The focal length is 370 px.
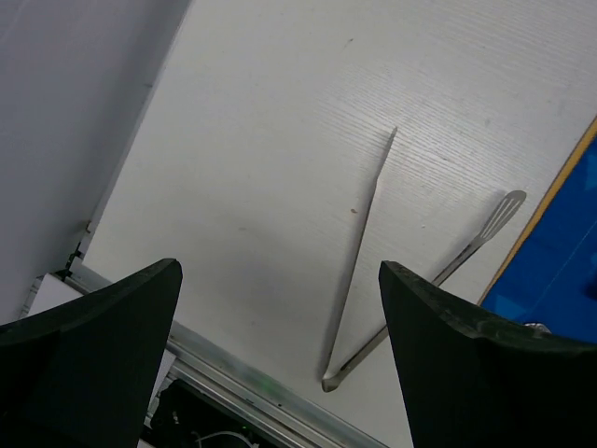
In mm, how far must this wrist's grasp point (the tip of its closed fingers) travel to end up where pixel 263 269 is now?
253

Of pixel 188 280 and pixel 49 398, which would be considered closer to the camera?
pixel 49 398

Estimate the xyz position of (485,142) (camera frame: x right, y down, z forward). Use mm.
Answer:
(187, -82, 350)

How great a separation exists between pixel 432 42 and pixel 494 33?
56mm

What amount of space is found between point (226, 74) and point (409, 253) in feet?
0.876

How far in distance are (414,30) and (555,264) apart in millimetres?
263

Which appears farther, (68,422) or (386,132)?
(386,132)

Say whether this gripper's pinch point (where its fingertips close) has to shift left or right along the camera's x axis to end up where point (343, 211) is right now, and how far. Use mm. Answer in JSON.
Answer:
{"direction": "right", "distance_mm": 59}

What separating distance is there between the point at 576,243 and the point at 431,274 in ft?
0.443

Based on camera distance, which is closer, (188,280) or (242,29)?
(242,29)

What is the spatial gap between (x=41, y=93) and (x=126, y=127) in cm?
10.4

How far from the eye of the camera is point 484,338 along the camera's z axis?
72 millimetres

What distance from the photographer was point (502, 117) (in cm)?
34.5

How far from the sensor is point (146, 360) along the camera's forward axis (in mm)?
118

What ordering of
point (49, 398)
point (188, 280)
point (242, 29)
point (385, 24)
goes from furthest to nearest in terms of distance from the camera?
point (188, 280) → point (242, 29) → point (385, 24) → point (49, 398)

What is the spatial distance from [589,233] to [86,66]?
0.504m

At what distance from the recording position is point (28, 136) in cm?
33.8

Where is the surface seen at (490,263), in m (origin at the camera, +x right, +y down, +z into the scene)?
(0.197, 0.036, 0.360)

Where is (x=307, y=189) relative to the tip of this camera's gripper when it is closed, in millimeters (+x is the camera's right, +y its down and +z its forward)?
(22, -57, 233)

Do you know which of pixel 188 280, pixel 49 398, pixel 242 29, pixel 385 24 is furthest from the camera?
pixel 188 280

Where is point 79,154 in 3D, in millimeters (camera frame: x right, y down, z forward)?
(-232, -80, 398)

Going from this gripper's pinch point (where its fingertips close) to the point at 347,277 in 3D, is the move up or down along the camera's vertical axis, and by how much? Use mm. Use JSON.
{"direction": "down", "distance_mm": 36}

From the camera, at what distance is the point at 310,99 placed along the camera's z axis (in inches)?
14.69

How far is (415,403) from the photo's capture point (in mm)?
108

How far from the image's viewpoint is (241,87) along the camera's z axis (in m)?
0.383

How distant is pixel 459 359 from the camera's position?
7.9 cm

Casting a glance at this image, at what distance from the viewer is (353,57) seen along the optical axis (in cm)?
36.2
